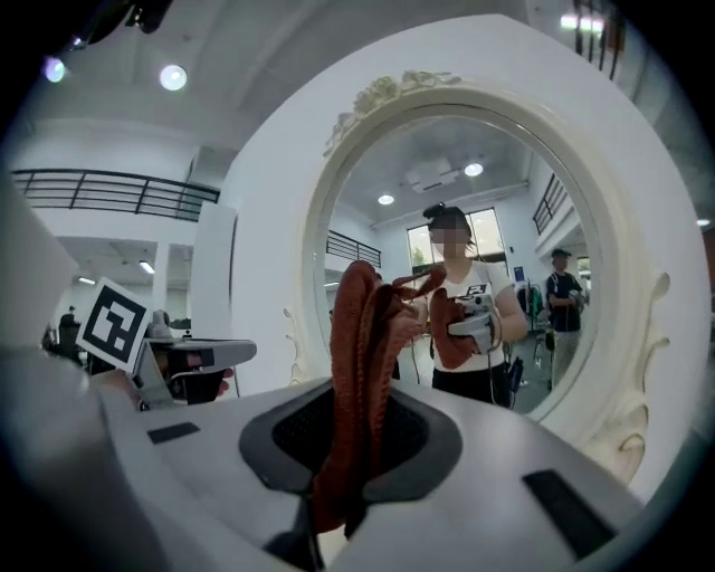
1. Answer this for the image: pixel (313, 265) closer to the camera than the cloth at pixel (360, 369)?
no
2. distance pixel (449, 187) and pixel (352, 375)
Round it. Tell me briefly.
Pixel (449, 187) and pixel (352, 375) sit about 686 cm from each other.
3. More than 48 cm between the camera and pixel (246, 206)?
yes
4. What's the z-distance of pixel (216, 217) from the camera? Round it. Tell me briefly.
In this image, the depth of pixel (216, 217) is roughly 88 cm.
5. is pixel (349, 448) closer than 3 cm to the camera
no
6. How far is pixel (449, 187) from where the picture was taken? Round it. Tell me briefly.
The camera is separated from pixel (449, 187) by 490 cm.
